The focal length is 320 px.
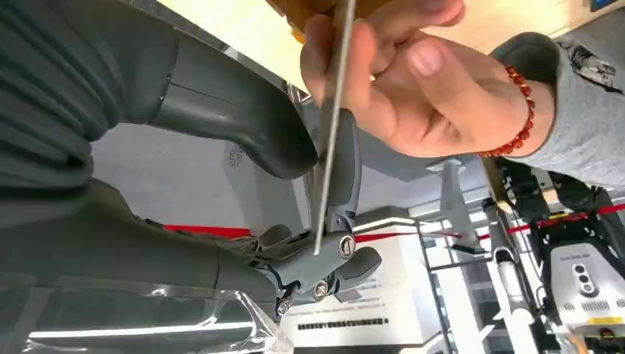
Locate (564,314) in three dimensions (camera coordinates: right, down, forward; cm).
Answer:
(111.2, 59.8, 139.4)

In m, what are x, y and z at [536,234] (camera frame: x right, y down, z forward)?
(1.136, 0.280, 1.609)

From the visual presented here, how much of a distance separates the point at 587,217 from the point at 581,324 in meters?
0.489

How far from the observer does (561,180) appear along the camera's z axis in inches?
59.02

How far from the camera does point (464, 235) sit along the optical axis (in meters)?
3.208

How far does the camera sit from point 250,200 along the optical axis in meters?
1.182

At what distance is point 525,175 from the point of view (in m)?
1.633

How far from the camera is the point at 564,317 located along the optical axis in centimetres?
139.3

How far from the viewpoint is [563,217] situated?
1.547m

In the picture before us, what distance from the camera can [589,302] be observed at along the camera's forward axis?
1351 millimetres

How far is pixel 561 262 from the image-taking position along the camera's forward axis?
4.695ft
